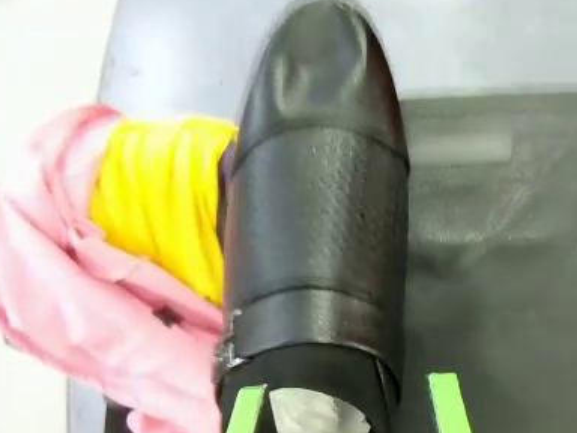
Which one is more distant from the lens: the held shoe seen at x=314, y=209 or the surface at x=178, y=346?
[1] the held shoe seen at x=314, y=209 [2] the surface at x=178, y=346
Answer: [2] the surface at x=178, y=346
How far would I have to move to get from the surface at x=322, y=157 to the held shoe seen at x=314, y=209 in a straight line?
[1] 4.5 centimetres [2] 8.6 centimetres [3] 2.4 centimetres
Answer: [3] 2.4 centimetres
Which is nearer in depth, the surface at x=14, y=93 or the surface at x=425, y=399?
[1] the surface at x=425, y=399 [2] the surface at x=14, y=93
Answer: [1] the surface at x=425, y=399
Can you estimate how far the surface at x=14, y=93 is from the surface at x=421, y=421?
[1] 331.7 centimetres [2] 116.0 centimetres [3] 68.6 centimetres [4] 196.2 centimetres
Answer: [4] 196.2 centimetres
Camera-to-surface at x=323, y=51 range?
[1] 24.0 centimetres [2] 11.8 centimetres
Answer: [1] 24.0 centimetres
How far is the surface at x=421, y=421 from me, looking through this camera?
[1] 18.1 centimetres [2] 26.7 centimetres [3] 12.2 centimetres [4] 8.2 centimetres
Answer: [2] 26.7 centimetres
